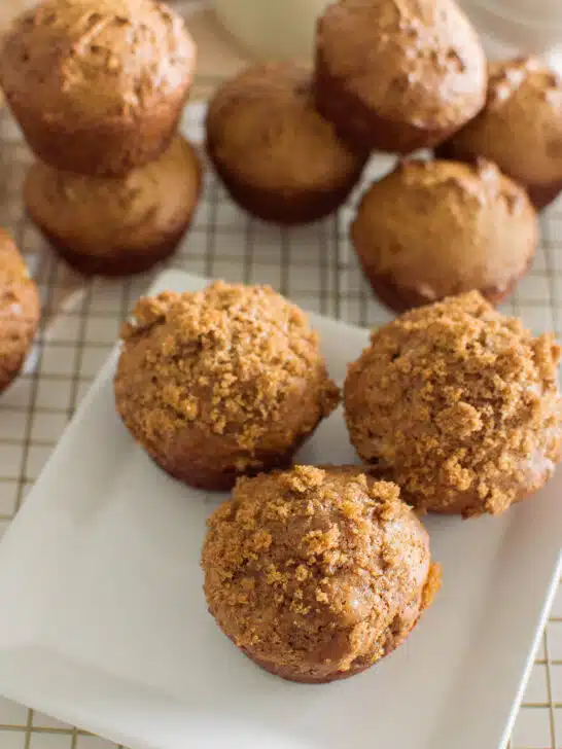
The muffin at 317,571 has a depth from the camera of 16.1 inches.
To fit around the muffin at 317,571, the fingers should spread 2.9 inches.
